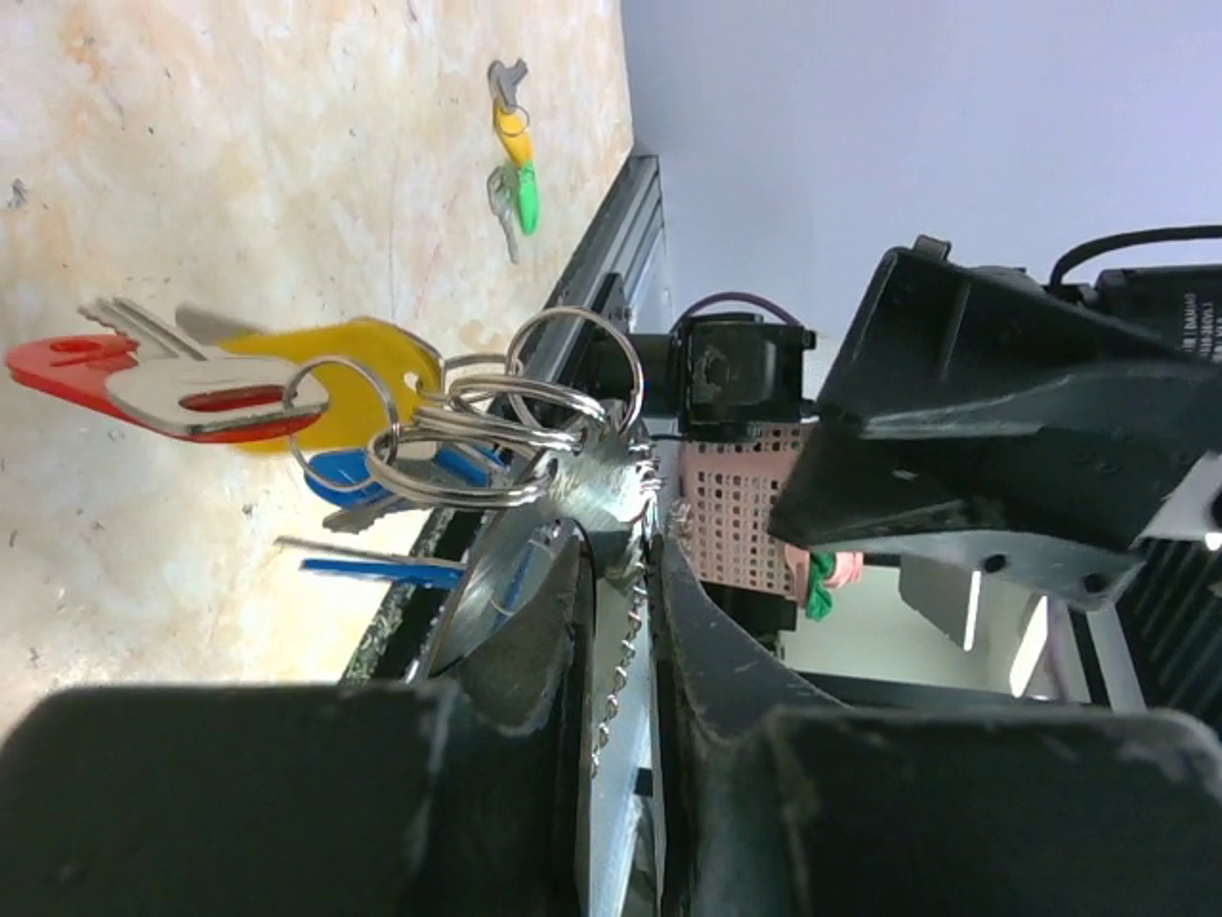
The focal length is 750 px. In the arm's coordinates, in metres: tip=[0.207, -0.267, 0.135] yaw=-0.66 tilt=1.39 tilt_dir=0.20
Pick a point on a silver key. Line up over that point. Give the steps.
Silver key: at (503, 180)
Where the gripper would land: (132, 534)
Gap right in the image: about 0.221 m
Gap up in the image: about 0.160 m
Image right, in the arm's axes = (cos(yaw), sin(yaw)) = (cos(-0.66), sin(-0.66)) = (0.790, -0.613)
Image up, in the arm's axes = (-sin(yaw), cos(yaw)) = (0.613, 0.790)
Move = gap right * image right + gap up * image up = 0.221 * (0.790, -0.613) + 0.160 * (0.613, 0.790) = (0.273, -0.009) m
Target = tip + move = (0.207, -0.267) + (0.273, -0.009) = (0.480, -0.276) m
Distance to move = sqrt(0.273^2 + (-0.009)^2) = 0.273 m
Already lined up (within 0.02 m)? 0.273 >= 0.02, so no
